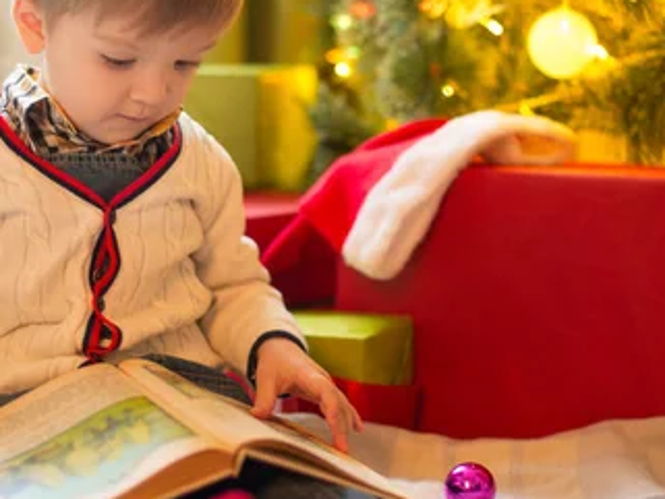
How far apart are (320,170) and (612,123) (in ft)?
1.41

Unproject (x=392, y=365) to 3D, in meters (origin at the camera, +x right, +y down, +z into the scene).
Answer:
(0.07, 0.13, 1.40)

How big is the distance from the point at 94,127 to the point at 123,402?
0.25 meters

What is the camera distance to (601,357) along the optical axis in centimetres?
135

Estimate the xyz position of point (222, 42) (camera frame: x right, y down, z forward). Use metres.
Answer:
(-0.17, -0.33, 2.00)

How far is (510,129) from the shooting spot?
1.42 metres

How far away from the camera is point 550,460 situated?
4.18ft

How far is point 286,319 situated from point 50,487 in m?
0.35

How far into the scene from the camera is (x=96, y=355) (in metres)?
1.09

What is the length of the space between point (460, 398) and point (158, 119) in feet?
1.71

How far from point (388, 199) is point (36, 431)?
55cm

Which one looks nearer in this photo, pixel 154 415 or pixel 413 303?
pixel 154 415

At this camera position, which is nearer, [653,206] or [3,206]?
[3,206]

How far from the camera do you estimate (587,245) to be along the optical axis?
1.34 metres

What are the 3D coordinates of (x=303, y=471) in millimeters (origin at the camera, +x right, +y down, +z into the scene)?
(-21, 160, 934)

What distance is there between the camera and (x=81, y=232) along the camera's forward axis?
109 cm

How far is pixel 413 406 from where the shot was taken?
1.42m

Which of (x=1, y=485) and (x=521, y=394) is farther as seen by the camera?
(x=521, y=394)

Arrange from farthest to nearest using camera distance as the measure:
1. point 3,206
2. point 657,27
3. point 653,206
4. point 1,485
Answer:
point 657,27, point 653,206, point 3,206, point 1,485

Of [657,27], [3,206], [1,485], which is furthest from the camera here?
[657,27]

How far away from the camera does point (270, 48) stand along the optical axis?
2.06 meters

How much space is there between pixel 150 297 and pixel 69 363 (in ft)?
0.36

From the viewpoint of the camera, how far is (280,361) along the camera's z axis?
44.3 inches
